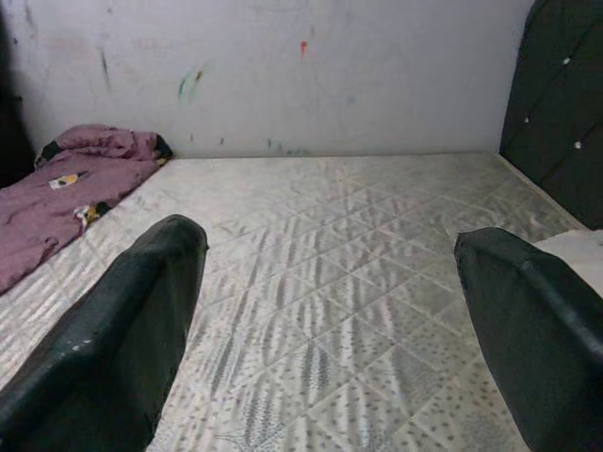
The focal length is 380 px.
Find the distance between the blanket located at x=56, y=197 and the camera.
121.1 cm
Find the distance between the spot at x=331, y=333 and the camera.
67.7 cm
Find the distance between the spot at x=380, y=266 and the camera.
84.1 cm
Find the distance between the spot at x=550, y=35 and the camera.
107.3 cm
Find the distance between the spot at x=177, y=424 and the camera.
54.0 cm
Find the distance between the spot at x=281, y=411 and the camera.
55.0 cm
